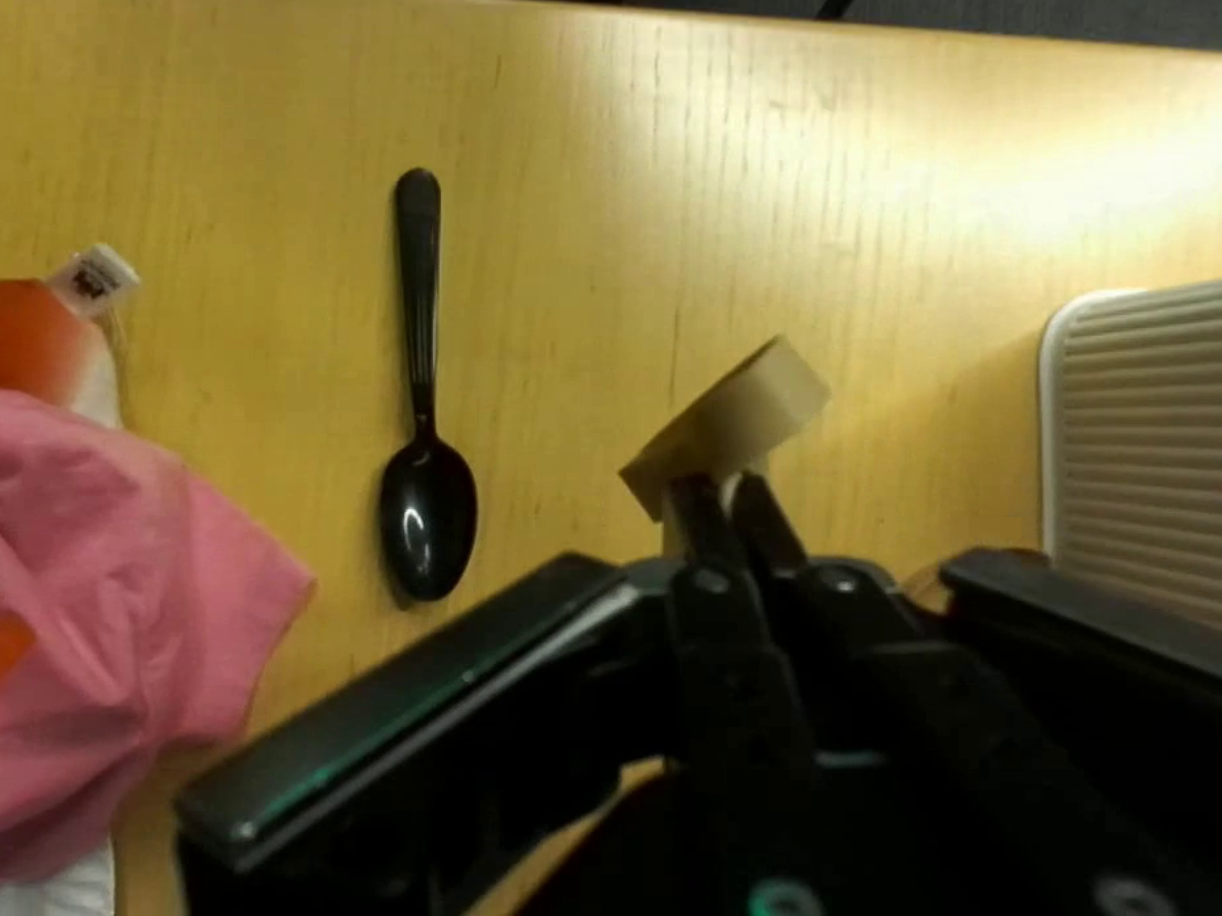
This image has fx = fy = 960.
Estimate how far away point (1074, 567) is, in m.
0.343
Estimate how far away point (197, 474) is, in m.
0.346
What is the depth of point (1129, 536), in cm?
31.3
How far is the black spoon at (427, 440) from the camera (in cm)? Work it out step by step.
Actual size ≈ 15.7 cm
Edges: (427, 171), (427, 601)
Size in pixels = 601 - 171 = 430 px
Distance from the camera = focal length × actual size / size in pixels = 960 × 15.7 / 430 = 35.1 cm
